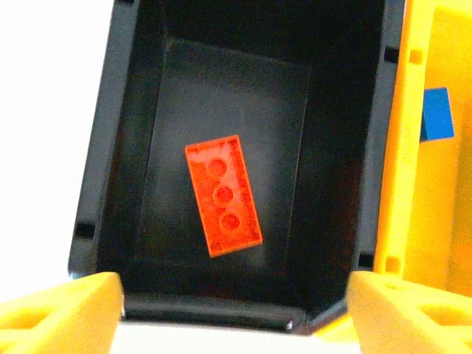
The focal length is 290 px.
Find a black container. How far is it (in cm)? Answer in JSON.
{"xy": [293, 77], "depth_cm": 19.6}
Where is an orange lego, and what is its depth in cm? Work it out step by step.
Location: (217, 166)
Edge pixels: (211, 140), (237, 249)
Apparent size = sqrt((237 - 211)^2 + (249 - 140)^2) = 112 px
Physical size ≈ 6.4 cm
Depth = focal length * physical size / apparent size = 290 * 6.4 / 112 = 16.6 cm
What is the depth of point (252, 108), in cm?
19.2
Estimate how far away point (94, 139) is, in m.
0.107
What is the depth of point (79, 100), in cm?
18.0
